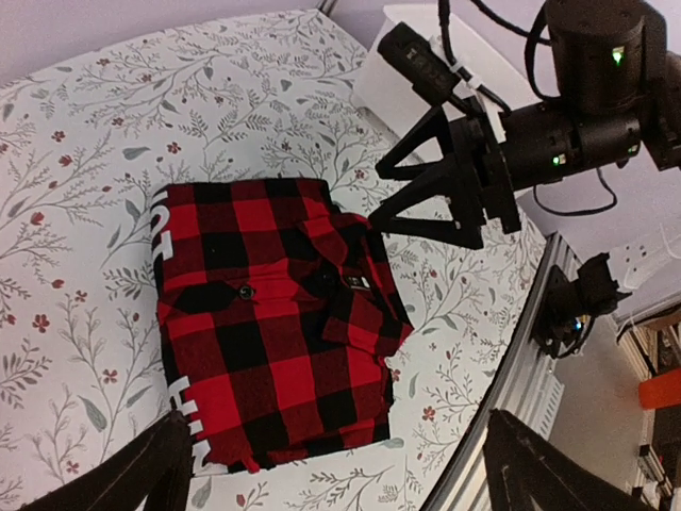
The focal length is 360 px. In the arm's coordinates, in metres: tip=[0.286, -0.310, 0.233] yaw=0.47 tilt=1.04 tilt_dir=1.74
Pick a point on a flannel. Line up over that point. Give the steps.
Flannel: pixel (282, 316)
Spot straight below the gripper: (231, 433)
Offset right in the image ≈ 0.037 m
Offset up in the image ≈ 0.100 m
Image right, in the arm's axes = (cos(yaw), sin(yaw)) = (cos(0.47), sin(0.47)) = (0.892, 0.453)
Image up, in the arm's axes = (-sin(yaw), cos(yaw)) = (-0.453, 0.892)
Move = offset right · image right + offset up · image up = 0.037 · (0.892, 0.453) + 0.100 · (-0.453, 0.892) = (-0.012, 0.106) m
Target = tip + move = (0.286, -0.310) + (-0.012, 0.106) = (0.274, -0.204) m
Distance to move = √((-0.012)² + 0.106²) = 0.107 m
Already lined up (within 0.02 m)? 0.107 ≥ 0.02, so no
